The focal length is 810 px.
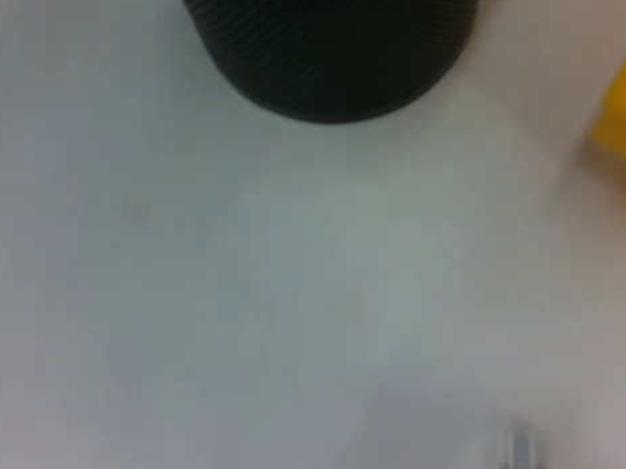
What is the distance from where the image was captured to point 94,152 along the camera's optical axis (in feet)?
0.733

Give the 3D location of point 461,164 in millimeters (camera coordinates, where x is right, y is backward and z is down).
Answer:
(39, -213, -19)

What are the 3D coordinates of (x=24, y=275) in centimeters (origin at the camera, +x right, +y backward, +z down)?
(-7.6, -21.8, 1.1)

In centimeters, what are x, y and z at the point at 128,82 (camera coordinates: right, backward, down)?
(-5.2, -22.7, -4.3)

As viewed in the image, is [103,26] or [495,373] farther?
[103,26]

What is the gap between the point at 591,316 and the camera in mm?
202

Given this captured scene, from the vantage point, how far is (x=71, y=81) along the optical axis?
9.01 inches

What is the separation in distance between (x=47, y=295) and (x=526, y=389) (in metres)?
0.124

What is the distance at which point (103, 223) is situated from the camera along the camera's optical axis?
0.718ft

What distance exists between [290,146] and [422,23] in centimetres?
5.4

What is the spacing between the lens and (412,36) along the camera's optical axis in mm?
185

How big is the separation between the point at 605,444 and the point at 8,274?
157 millimetres

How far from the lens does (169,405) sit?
207 mm

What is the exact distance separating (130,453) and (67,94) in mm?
99

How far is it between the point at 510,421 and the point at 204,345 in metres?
0.078

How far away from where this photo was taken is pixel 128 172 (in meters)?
0.221

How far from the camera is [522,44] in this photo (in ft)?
0.718

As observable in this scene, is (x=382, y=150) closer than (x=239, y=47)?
No

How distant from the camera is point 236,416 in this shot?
0.205 m

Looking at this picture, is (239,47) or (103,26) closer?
(239,47)

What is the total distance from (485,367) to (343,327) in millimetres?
37
